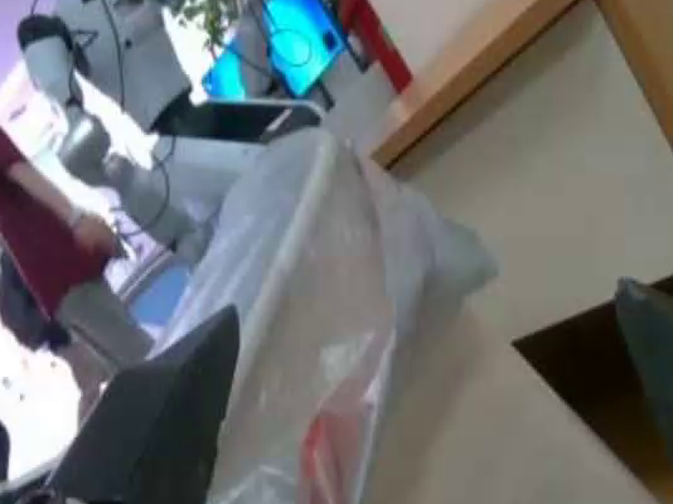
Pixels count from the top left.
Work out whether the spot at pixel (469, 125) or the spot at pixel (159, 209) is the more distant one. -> spot at pixel (159, 209)
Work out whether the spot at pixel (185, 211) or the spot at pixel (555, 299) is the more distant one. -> spot at pixel (185, 211)
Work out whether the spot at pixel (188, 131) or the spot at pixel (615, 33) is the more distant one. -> spot at pixel (188, 131)
